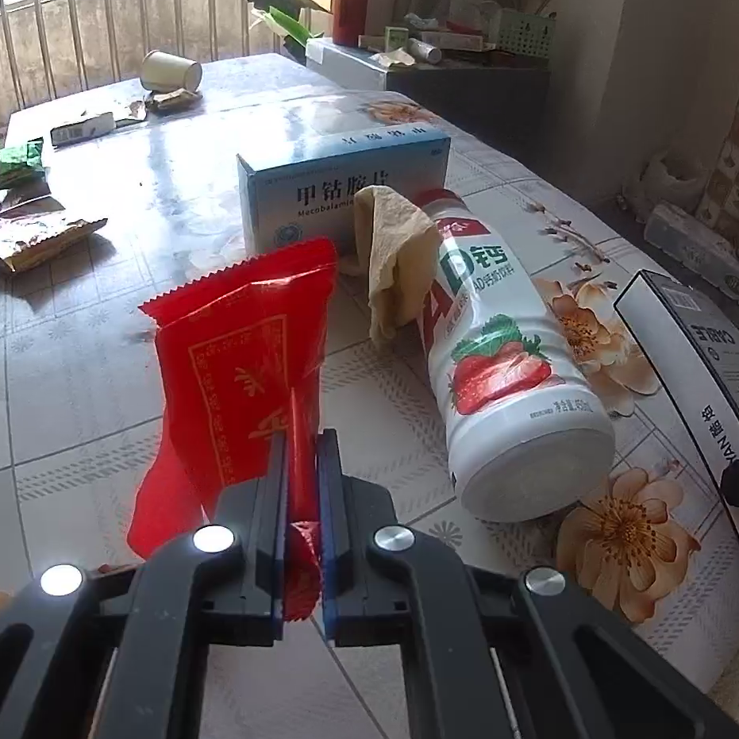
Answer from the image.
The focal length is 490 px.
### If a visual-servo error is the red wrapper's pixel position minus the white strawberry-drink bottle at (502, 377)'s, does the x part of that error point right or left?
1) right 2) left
2

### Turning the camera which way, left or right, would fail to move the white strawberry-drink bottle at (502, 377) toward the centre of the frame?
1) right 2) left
2

